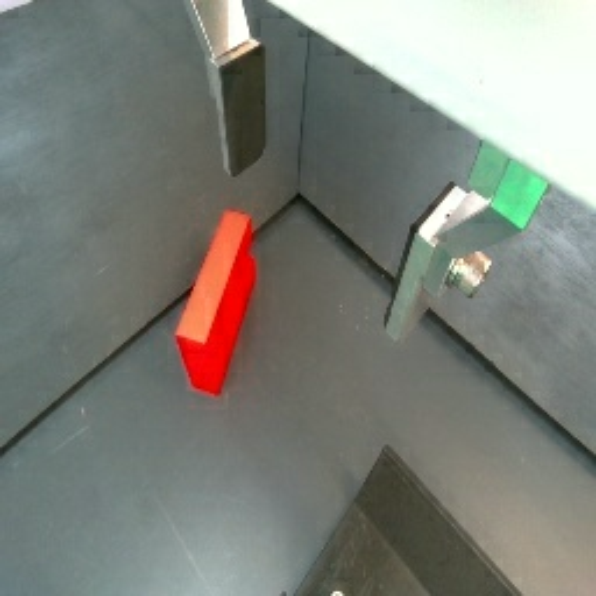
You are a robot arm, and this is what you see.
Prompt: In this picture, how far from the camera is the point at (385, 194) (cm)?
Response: 35.9 centimetres

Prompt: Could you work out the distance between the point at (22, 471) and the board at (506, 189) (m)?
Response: 0.341 metres

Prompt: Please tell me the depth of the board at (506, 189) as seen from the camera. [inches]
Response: 3.5 inches

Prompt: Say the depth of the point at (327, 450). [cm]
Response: 28.6 centimetres

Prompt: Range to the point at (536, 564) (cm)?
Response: 24.9 centimetres

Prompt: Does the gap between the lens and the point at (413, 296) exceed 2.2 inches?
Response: yes

